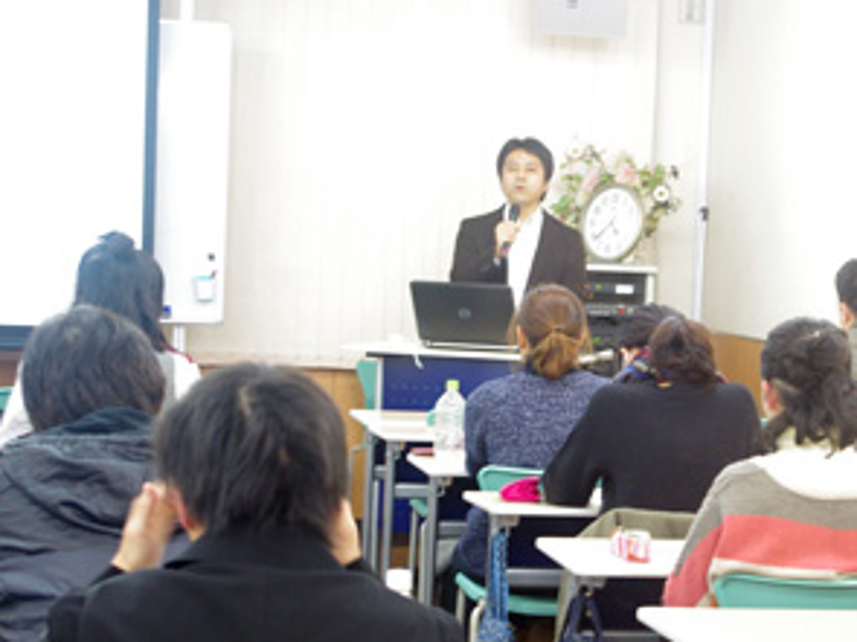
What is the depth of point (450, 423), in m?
5.137
